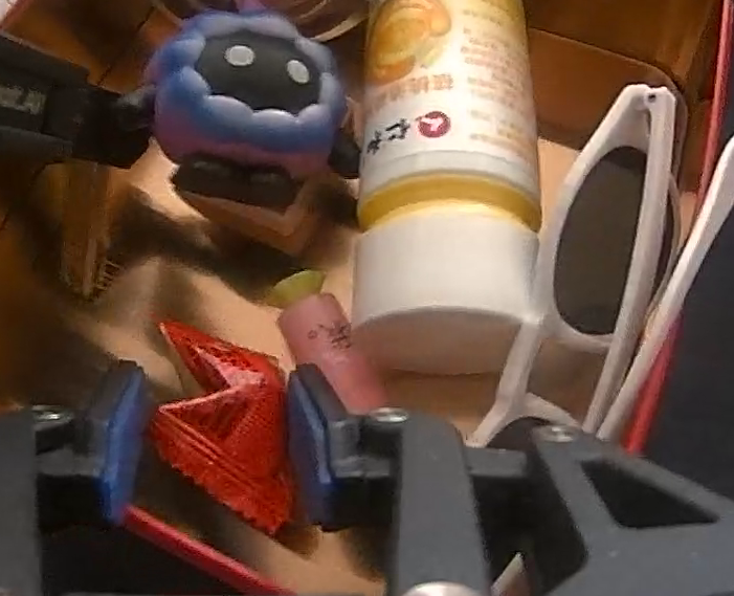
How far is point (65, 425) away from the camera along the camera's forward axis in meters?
0.095

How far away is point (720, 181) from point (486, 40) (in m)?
0.069

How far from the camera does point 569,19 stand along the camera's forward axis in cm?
22.3

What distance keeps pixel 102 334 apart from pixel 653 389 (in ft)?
0.483

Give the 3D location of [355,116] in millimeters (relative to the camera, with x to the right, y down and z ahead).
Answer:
(-3, -48, 204)

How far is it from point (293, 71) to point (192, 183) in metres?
0.037

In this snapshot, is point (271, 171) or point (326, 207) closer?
point (271, 171)

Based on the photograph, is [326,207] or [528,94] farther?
[326,207]

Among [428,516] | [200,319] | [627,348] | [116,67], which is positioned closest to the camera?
[428,516]

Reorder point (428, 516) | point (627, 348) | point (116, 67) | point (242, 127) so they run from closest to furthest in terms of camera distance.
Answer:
1. point (428, 516)
2. point (627, 348)
3. point (242, 127)
4. point (116, 67)

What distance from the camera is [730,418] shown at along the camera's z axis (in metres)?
0.195

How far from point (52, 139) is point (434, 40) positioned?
101 mm

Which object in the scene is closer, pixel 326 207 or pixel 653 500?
pixel 653 500

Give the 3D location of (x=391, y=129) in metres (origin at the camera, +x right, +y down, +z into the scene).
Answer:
(0.006, -0.039, 0.181)

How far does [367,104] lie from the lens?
7.64 inches

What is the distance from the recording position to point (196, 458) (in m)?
0.144

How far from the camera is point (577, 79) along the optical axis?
22.9 centimetres

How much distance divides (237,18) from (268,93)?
0.023 m

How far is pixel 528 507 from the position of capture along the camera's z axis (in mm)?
92

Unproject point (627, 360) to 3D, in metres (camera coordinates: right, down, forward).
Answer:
(0.052, 0.013, 0.148)

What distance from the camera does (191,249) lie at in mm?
221

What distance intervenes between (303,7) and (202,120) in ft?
0.221

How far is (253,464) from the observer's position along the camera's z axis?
0.149 metres
